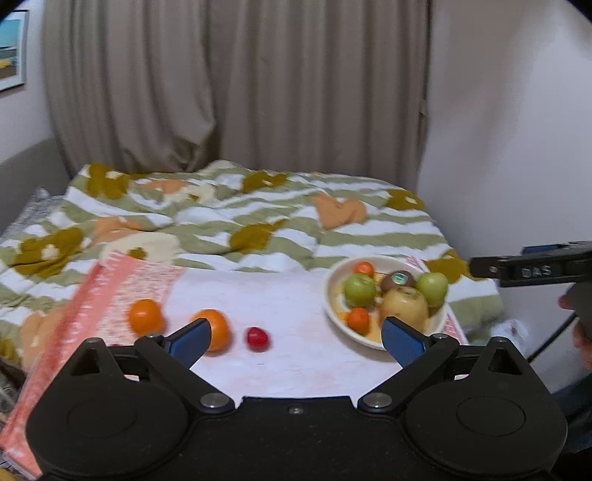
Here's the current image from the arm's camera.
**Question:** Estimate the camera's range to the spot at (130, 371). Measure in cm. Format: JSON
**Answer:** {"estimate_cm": 8.4}

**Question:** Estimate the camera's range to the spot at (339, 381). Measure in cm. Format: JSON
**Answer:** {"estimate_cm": 32.2}

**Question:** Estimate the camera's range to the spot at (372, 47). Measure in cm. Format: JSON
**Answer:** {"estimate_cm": 106.4}

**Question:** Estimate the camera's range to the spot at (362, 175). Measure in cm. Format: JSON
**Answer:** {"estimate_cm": 153.7}

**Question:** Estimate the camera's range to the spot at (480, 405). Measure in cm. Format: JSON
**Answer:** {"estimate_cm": 5.0}

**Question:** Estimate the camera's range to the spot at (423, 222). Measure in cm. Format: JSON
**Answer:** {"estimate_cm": 97.7}

